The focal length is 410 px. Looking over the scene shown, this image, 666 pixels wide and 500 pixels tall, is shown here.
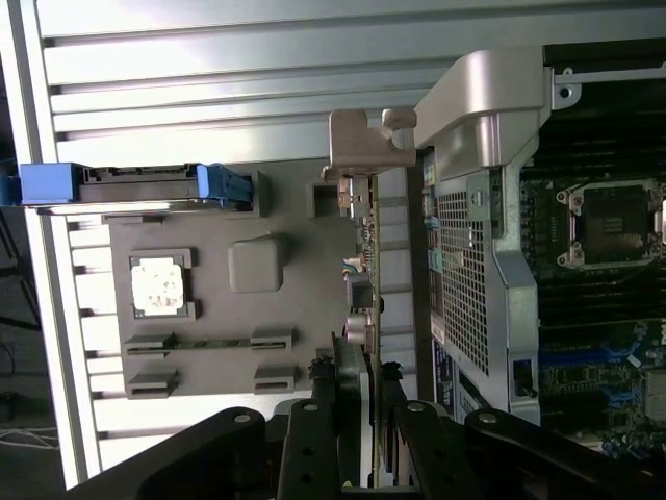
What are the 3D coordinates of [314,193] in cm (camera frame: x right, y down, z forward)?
(-1.4, -5.1, 33.5)

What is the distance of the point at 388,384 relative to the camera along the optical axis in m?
0.138

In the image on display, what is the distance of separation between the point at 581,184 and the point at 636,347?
0.162 m

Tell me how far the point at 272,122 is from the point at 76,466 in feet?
1.242

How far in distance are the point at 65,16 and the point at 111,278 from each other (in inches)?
9.17

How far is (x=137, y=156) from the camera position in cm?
36.6

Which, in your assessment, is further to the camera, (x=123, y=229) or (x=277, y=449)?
(x=123, y=229)

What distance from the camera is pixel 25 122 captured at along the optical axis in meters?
0.361

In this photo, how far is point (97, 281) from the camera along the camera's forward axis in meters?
0.374

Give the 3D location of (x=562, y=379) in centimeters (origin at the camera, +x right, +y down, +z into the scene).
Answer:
(21.1, 11.4, 37.2)

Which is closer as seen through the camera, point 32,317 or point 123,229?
point 123,229

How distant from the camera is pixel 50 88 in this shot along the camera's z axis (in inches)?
14.24

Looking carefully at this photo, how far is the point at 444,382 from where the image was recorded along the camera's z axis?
1.204 feet

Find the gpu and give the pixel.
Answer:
(372, 261)

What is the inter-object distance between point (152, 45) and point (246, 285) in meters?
0.262

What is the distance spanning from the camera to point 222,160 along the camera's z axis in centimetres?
36.7

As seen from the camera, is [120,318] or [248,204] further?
[120,318]

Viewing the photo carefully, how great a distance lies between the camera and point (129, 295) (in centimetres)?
36.6

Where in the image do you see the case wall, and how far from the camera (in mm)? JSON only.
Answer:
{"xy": [489, 261], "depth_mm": 226}
